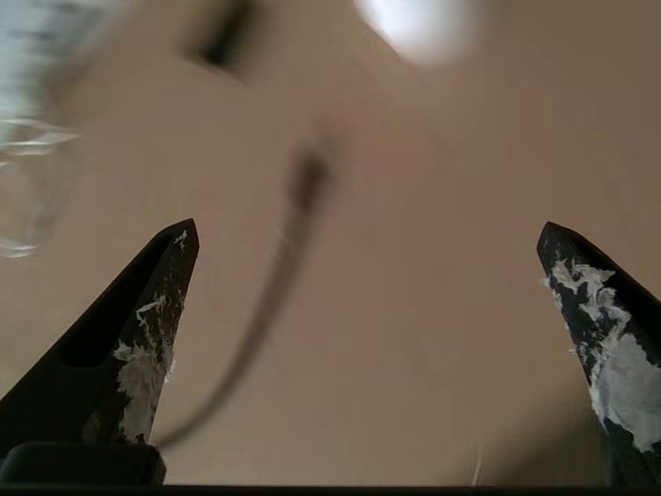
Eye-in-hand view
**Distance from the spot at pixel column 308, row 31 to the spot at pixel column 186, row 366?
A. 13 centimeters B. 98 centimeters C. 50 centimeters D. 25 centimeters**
D.

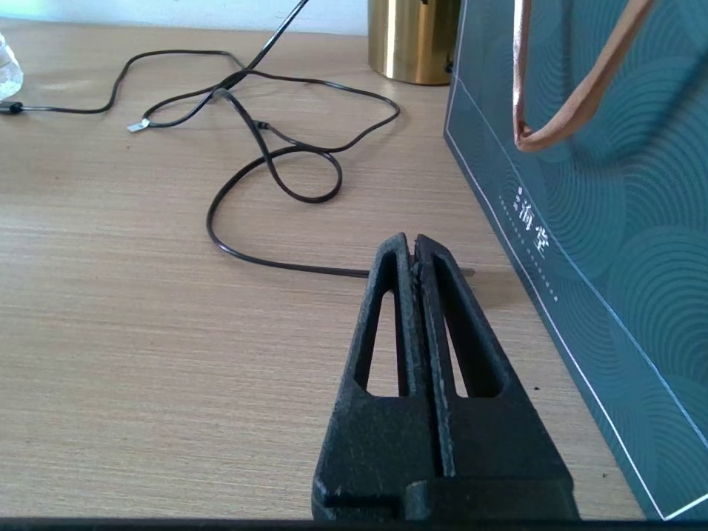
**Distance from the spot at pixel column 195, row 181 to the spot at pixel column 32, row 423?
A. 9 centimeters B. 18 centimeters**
B.

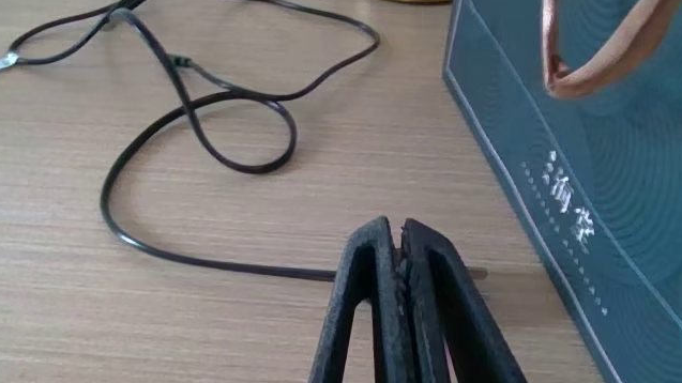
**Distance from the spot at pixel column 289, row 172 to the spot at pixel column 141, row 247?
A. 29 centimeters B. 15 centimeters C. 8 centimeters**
C.

